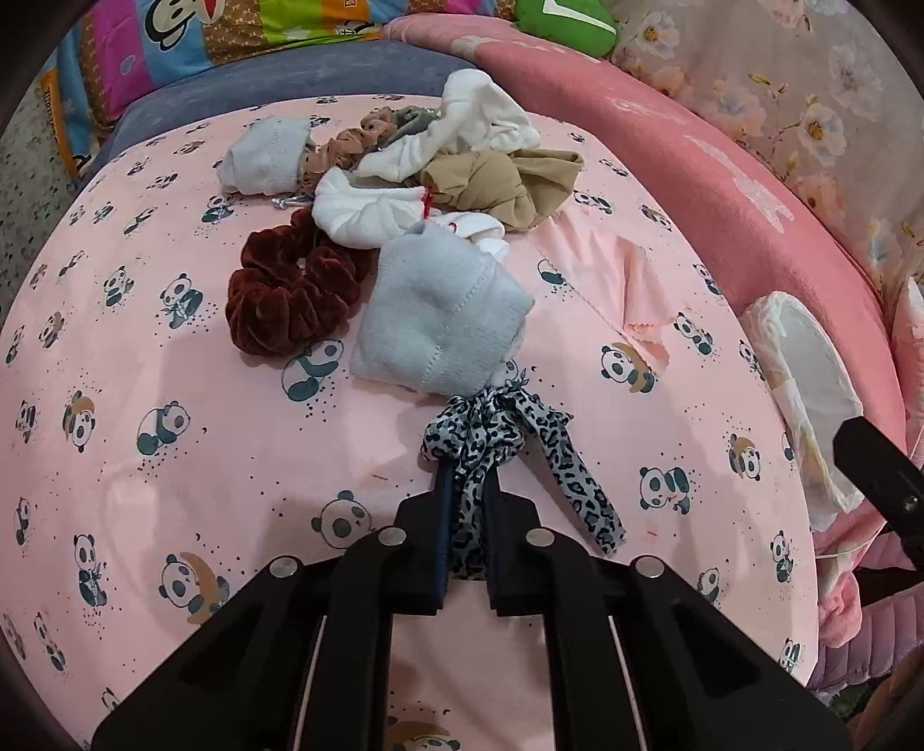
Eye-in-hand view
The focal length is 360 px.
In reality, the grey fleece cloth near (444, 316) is 5.2 cm wide.
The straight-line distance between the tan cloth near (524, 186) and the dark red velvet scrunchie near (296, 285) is 14.7 cm.
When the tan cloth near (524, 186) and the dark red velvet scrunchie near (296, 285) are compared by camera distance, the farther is the tan cloth.
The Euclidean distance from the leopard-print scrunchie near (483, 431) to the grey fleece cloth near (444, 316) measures 4.1 cm.
